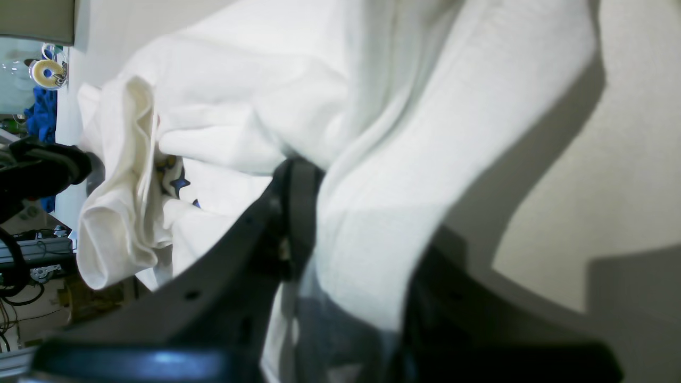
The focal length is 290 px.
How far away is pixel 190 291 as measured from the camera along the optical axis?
0.06 metres
